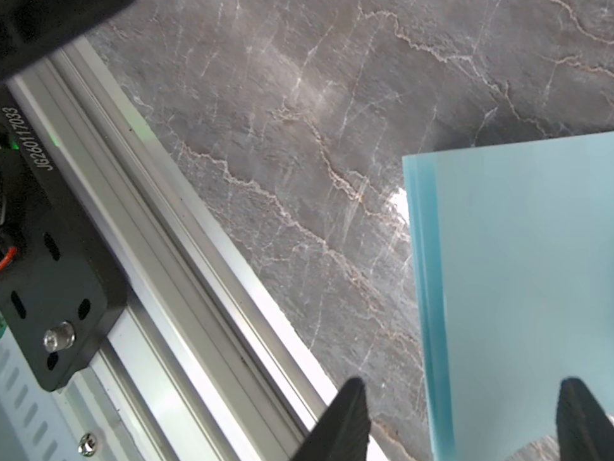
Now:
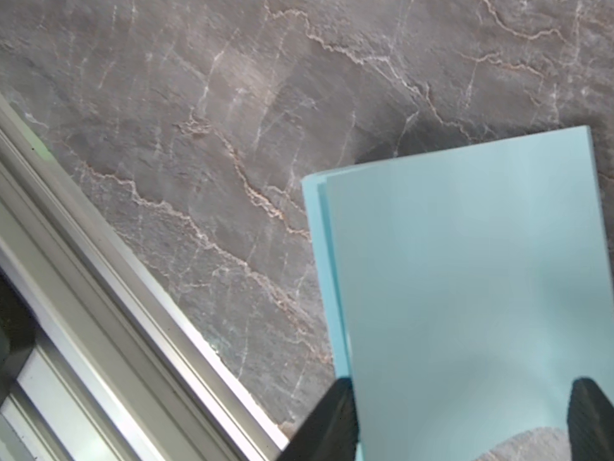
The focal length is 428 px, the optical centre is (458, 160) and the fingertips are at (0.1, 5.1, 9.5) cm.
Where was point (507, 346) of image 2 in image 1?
[580, 332]
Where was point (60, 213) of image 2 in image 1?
[151, 190]
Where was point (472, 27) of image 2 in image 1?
[553, 31]
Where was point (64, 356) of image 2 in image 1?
[151, 317]
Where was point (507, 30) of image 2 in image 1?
[587, 35]
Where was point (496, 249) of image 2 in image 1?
[570, 237]
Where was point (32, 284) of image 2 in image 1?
[128, 250]
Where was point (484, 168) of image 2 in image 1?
[564, 160]
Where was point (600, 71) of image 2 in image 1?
out of view
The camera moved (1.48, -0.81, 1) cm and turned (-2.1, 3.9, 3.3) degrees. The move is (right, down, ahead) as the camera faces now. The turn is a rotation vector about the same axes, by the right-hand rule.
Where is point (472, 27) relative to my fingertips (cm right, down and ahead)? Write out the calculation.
Same point in image 1: (553, 31)
Lens distortion: small
Corrected for the turn = (553, 31) rotated by (2.1, -3.9, -3.3) degrees = (516, 11)
Shift in x = 516 − 472 = 44 px
Pixels from centre = 516 − 458 = 58 px
Depth = (focal length × move right − pixels from centre × move ahead) ÷ shift = (428 × 1.48 − 58 × 1) ÷ 44 = (633.44 − 58) ÷ 44 = 575.44 ÷ 44 = 13.1 cm
Right of the camera ≈ 0.4 cm
Down from the camera ≈ -3.8 cm
Offset = (right, down, depth) − fingertips = (0.4, -3.8, 13.1) − (0.1, 5.1, 9.5) = (0.3, -8.9, 3.6) cm
Between the fingers? no
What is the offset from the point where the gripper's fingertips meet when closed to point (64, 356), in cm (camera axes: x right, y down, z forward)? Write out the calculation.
Same point in image 1: (151, 317)
Lens distortion: small
Corrected for the turn = (151, 317) rotated by (2.1, -3.9, -3.3) degrees = (119, 326)
Shift in x = 119 − 64 = 55 px
Pixels from centre = 119 − 458 = -339 px
Depth = (focal length × move right − pixels from centre × move ahead) ÷ shift = (428 × 1.48 − (-339) × 1) ÷ 55 = (633.44 − (-339)) ÷ 55 = 972.44 ÷ 55 = 17.7 cm
Right of the camera ≈ -16.4 cm
Down from the camera ≈ 7.6 cm
Offset = (right, down, depth) − fingertips = (-16.4, 7.6, 17.7) − (0.1, 5.1, 9.5) = (-16.5, 2.5, 8.2) cm
Between the fingers? no
